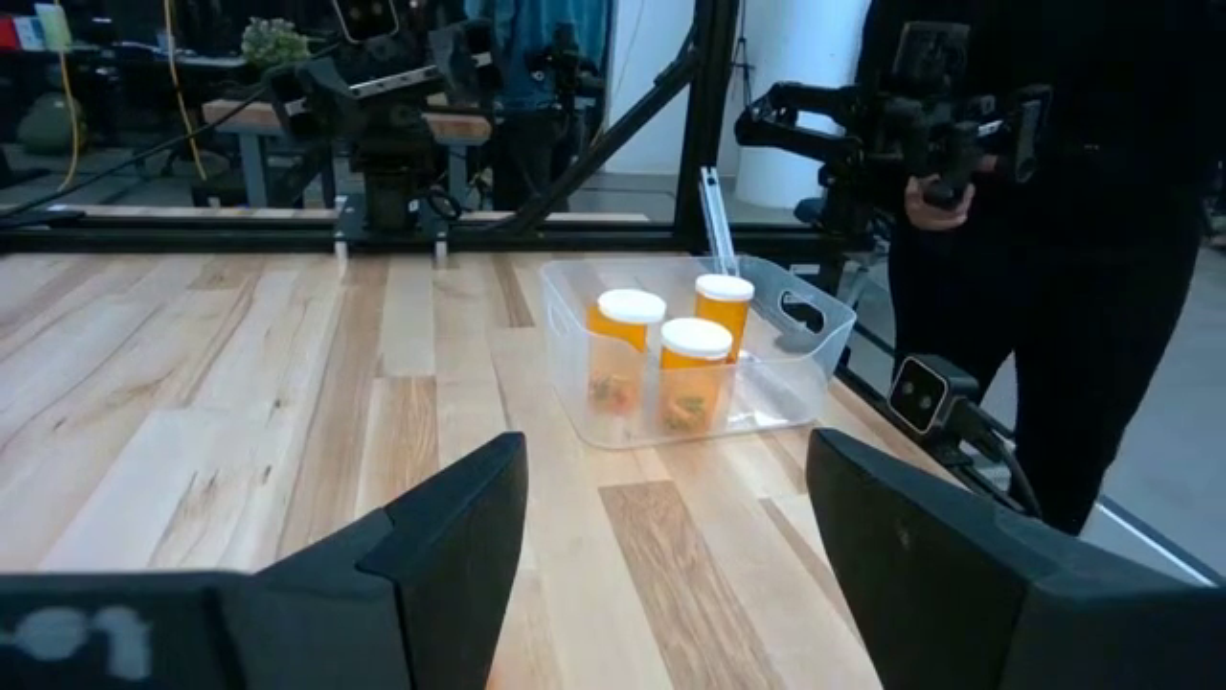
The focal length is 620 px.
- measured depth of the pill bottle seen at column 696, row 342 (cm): 39.4
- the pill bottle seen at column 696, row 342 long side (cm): 7.4
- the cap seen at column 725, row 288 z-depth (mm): 435
